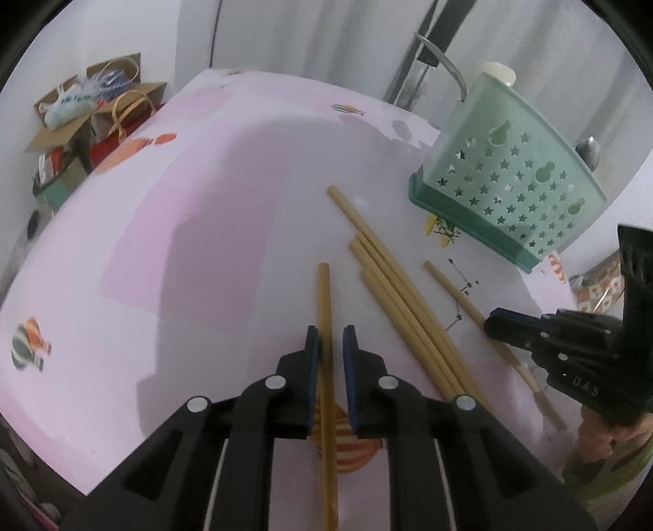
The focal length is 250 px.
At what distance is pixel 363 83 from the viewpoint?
0.797m

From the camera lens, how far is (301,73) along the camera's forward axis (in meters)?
0.788

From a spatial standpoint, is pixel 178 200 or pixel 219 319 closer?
pixel 219 319

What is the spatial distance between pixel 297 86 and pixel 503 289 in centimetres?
40.4

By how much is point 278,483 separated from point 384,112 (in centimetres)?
46.5

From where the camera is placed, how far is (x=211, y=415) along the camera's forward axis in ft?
0.208

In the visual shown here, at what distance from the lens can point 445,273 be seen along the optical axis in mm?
178

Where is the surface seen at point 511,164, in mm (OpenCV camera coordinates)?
(152, -91, 150)

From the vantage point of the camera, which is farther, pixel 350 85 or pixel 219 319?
pixel 350 85

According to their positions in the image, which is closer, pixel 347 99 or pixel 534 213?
pixel 534 213

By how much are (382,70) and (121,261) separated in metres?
1.068

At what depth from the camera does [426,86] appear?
2.510 feet

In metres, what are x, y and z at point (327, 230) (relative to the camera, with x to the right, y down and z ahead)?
(0.001, -0.030, 0.166)

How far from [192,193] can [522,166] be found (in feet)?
0.845

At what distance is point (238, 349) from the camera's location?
111 mm

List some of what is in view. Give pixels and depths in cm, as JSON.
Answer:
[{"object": "green star-punched utensil holder", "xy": [514, 175], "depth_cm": 15.6}, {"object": "pink tablecloth", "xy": [204, 244], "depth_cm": 13.5}]

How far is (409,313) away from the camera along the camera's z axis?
14.5 centimetres

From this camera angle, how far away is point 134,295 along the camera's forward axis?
106mm
